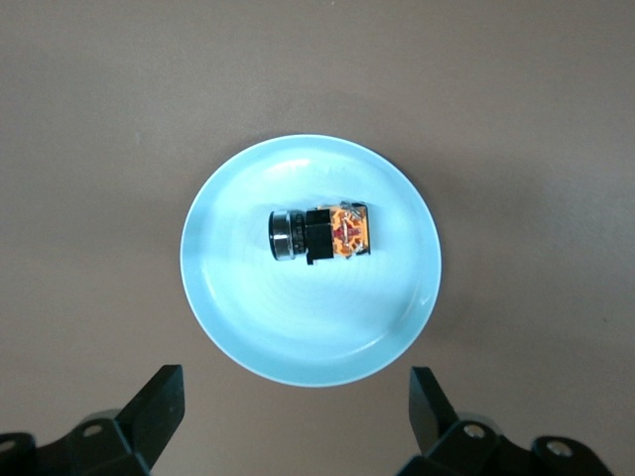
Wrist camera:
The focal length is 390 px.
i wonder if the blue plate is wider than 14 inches no
